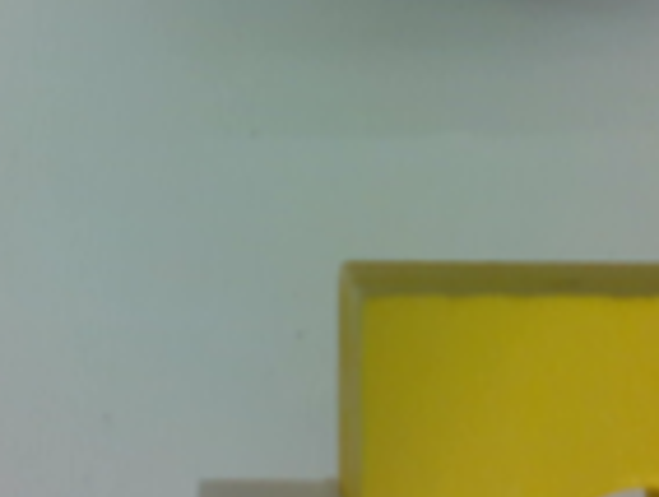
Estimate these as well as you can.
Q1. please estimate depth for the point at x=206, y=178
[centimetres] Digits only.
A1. 23.9

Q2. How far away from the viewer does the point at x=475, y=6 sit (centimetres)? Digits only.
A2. 23.9

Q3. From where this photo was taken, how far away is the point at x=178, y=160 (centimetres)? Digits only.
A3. 23.9

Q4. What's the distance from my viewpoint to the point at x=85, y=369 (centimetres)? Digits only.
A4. 24.1

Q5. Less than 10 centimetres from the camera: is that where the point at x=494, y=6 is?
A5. no

